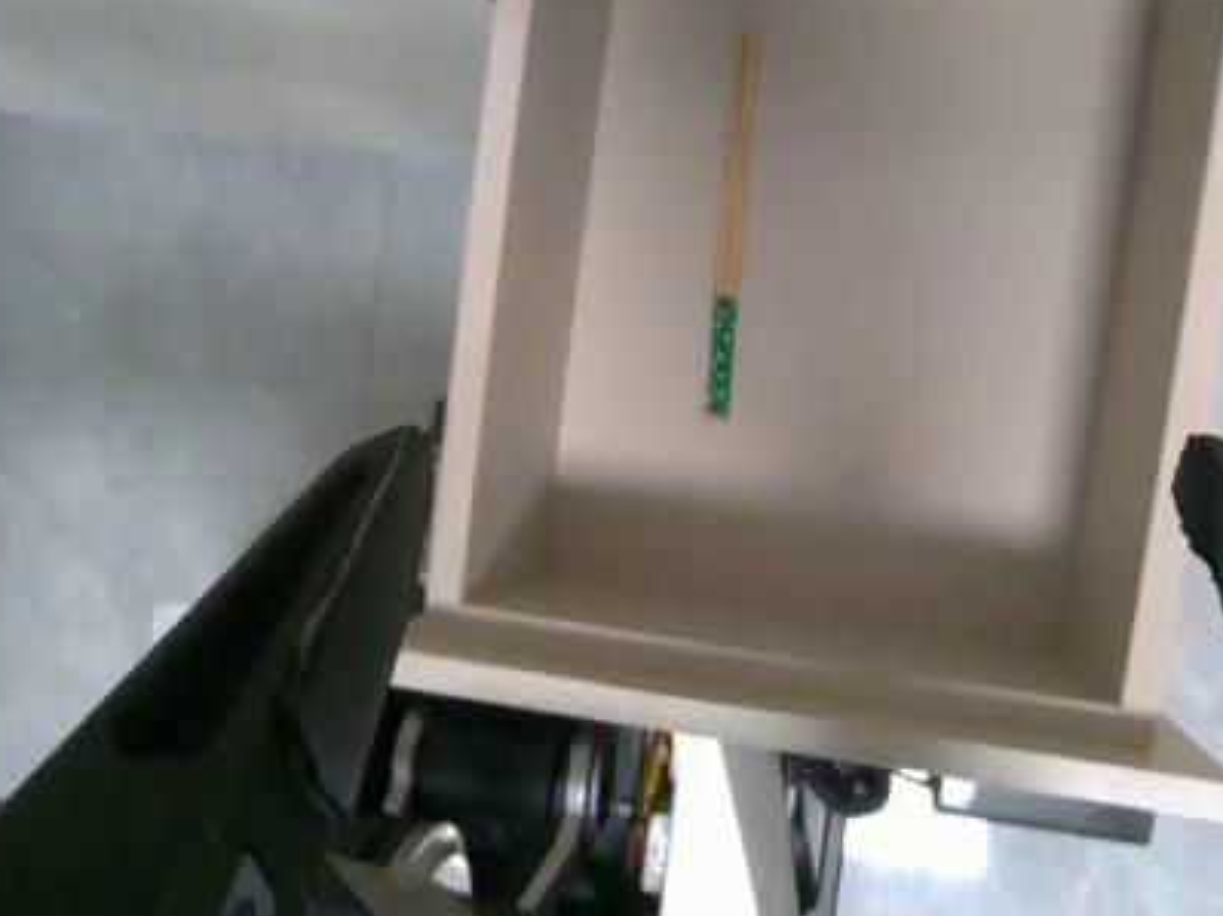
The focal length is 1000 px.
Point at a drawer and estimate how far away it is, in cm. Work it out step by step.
Location: (804, 657)
Edge pixels: (460, 290), (1215, 397)
Size in the image = sqrt((1215 - 460)^2 + (397 - 290)^2) = 763 px
True size ≈ 36.6 cm
Distance from the camera = focal length * true size / size in the image = 1000 * 36.6 / 763 = 48.0 cm
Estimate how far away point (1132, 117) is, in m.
0.556
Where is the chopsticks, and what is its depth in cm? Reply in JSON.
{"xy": [731, 228], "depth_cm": 61.0}
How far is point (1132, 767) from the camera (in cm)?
42.2
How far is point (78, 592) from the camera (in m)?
1.047
